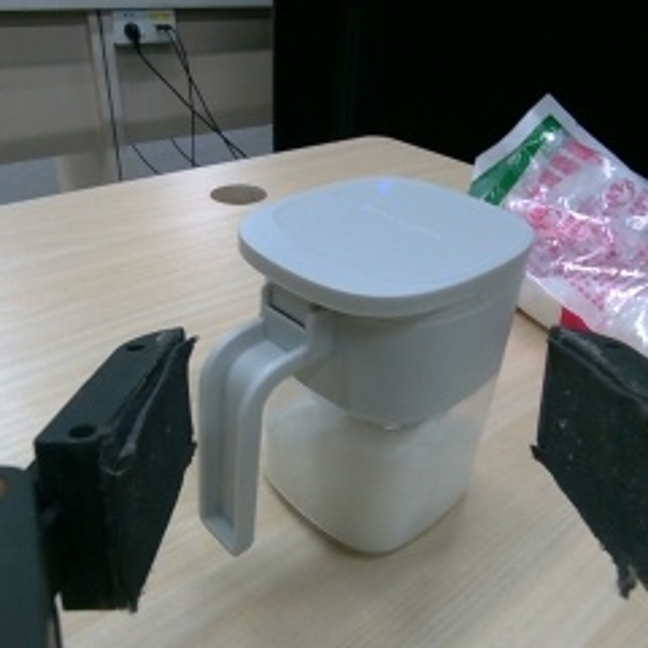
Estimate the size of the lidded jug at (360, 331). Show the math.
Real span ≈ 13.0 cm
Edges: (311, 524), (400, 179)
Span in pixels = sqrt((400 - 311)^2 + (524 - 179)^2) = 356 px
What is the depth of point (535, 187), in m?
0.372
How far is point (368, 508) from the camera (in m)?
0.198
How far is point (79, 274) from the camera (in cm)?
37.6
